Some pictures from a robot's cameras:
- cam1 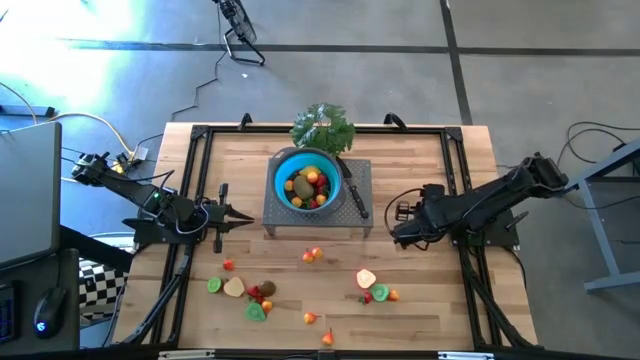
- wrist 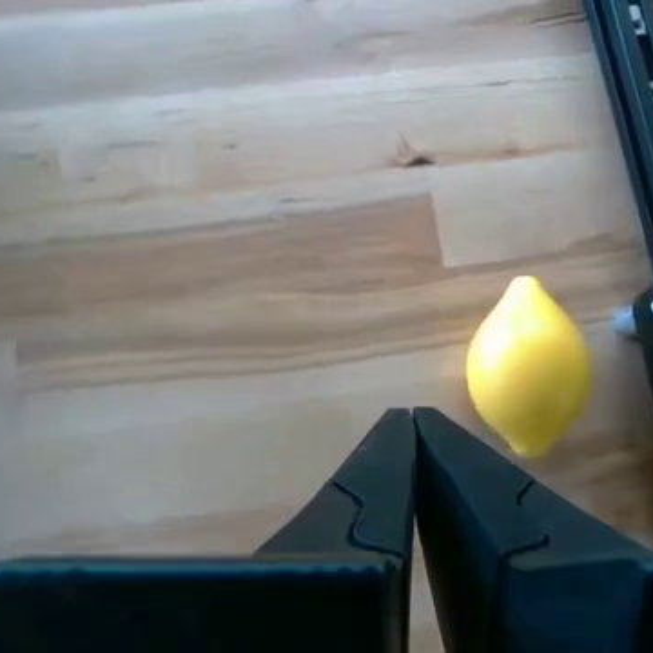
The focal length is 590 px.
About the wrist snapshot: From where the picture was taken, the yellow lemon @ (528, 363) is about 199 mm away.
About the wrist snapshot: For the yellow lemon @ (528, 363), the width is 48 mm.
